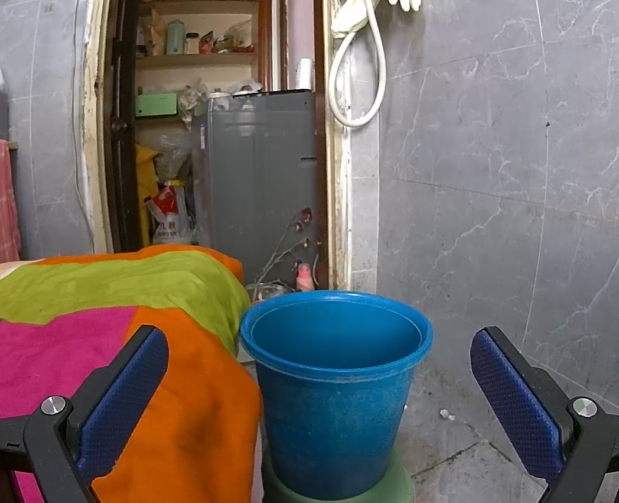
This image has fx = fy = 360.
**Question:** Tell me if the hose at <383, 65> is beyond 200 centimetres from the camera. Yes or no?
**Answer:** no

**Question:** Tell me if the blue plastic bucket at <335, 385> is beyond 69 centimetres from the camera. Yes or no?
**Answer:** no

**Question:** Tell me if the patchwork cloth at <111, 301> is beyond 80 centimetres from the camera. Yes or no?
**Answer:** no

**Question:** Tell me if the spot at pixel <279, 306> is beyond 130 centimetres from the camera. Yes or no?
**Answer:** no

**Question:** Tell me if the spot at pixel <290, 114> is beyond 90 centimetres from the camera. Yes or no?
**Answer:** yes

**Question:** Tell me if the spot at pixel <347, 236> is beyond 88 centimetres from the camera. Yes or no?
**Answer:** yes

